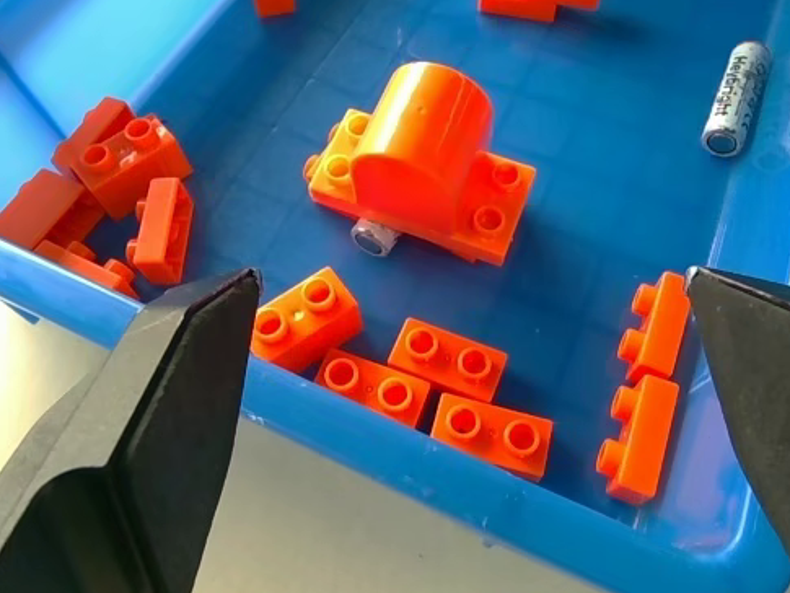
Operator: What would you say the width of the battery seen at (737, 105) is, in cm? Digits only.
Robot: 1.3
